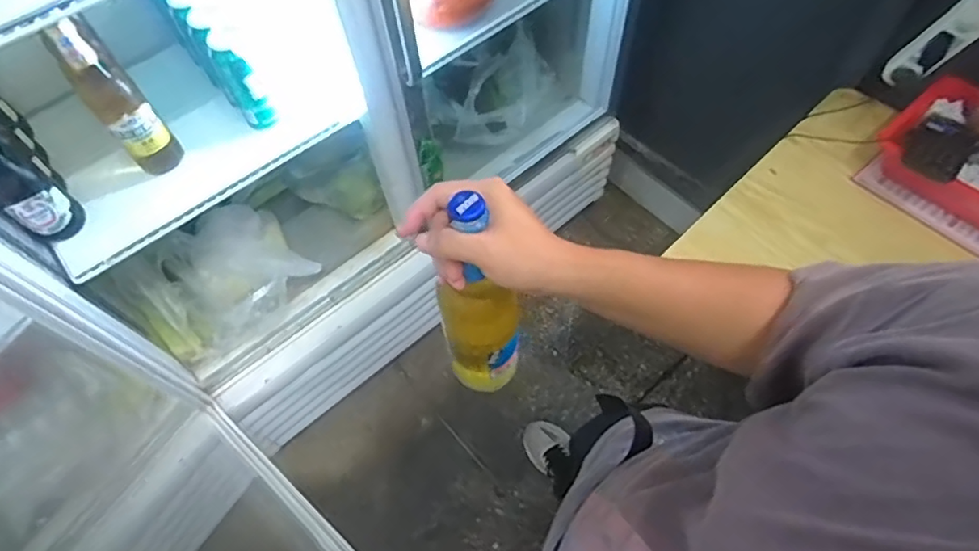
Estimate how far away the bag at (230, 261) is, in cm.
113.3
